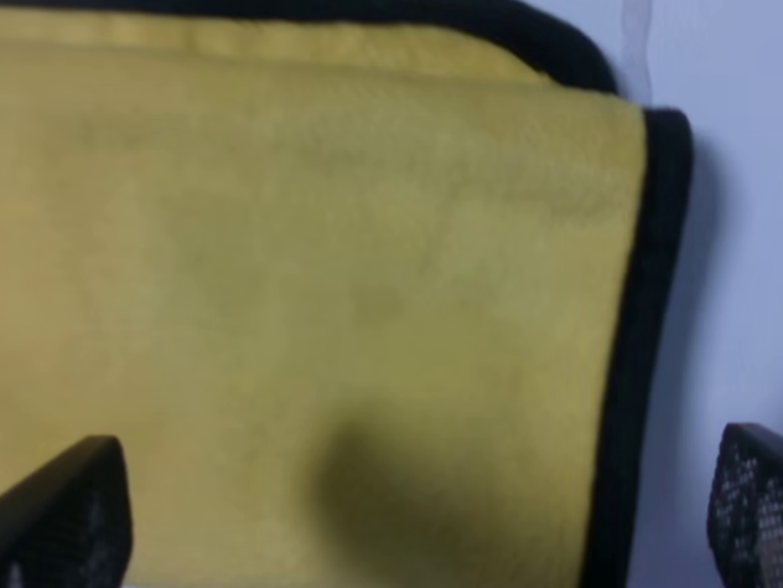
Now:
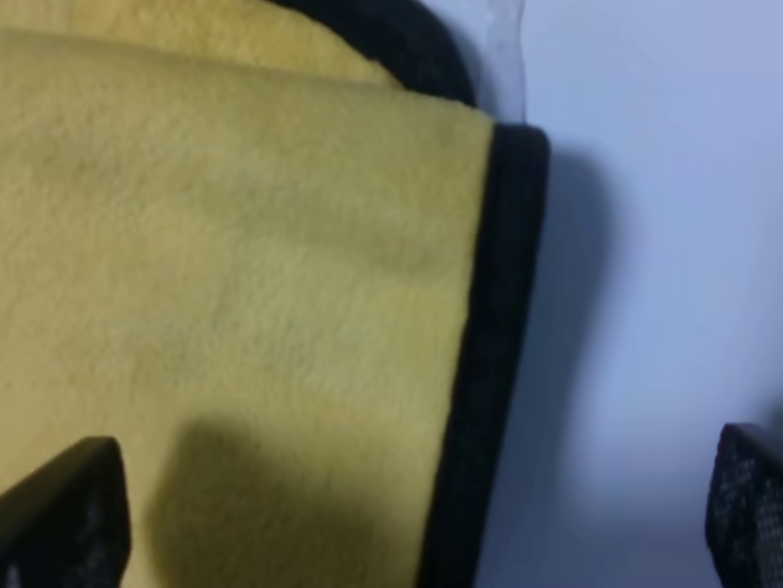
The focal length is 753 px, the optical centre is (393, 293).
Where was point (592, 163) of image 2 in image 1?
[718, 147]
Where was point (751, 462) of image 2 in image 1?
on the gripper
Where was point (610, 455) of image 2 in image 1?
[743, 386]
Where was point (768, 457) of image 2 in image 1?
on the gripper
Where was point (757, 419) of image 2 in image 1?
out of view
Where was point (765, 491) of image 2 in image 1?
on the gripper
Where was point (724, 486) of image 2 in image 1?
on the gripper
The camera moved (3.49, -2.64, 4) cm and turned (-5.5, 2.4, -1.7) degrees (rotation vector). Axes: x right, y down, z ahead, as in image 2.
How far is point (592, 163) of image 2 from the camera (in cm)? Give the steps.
In image 1: (718, 147)
Lens distortion: small
Corrected for the turn = (718, 147) rotated by (5.5, -2.4, 1.7) degrees = (693, 83)
Disparity in x = 693 - 592 = 101 px
Pixels from centre = 693 - 393 = 300 px
Depth = (focal length * move right - pixels from centre * move ahead) / disparity = (753 * 3.49 - 300 * 4) / 101 = (2627.97 - 1200) / 101 = 1427.97 / 101 = 14.1 cm
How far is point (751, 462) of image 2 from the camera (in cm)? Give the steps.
In image 1: it moves with the camera, so can't triangulate
Depth by eye ≈ 10.4 cm
